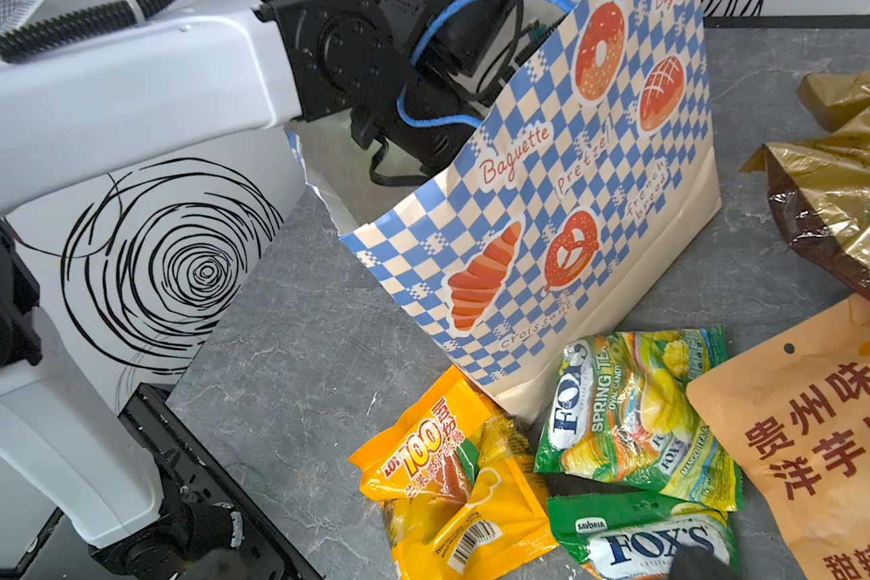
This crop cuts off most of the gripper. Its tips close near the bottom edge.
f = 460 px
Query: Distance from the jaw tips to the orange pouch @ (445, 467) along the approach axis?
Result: ~8.7 inches
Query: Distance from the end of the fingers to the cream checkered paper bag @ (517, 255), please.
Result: ~8.1 inches
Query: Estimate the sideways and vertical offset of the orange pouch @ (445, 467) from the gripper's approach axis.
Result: left 0.2 inches; down 7.5 inches
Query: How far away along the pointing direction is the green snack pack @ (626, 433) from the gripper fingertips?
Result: ~8.1 inches
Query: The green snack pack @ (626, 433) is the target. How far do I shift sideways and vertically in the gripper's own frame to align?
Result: right 5.2 inches; down 5.8 inches
